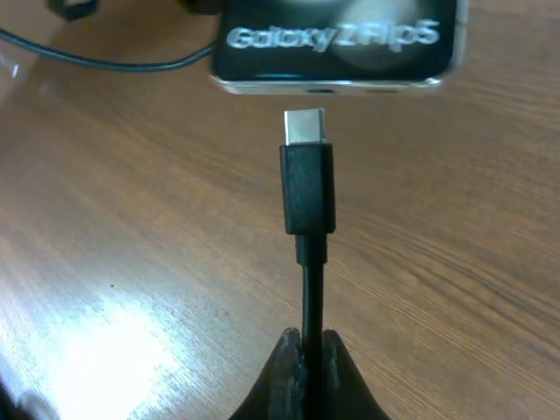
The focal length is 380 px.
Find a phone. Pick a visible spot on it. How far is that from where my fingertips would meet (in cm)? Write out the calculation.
Where the fingertips would meet: at (315, 348), depth ≈ 9.5 cm
Phone: at (300, 47), depth ≈ 10.8 cm
Forward = object depth − fingertip depth = 10.8 − 9.5 = 1.3 cm
Right of the fingertips ≈ -0.4 cm
Down from the fingertips ≈ -8.1 cm
Total distance = √(forward² + right² + down²) = √(1.3² + (-0.4)² + (-8.1)²) = 8.2 cm
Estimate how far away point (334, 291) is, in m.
0.32
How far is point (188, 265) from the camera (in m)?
0.38
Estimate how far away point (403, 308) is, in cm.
29.3
